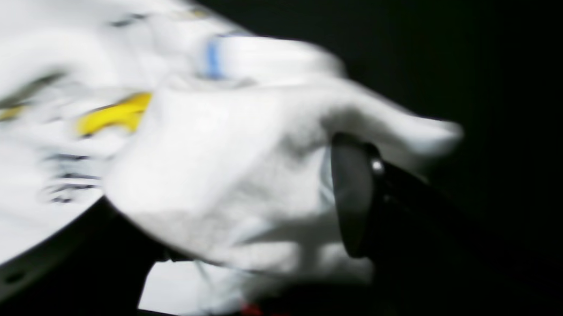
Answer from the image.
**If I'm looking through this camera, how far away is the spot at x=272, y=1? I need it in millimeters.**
240mm

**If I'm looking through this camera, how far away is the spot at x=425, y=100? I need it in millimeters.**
252mm

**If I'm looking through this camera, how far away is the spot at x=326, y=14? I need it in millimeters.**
246mm

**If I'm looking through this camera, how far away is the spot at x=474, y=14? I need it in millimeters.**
259mm

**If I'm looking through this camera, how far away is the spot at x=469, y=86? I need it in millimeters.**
256mm

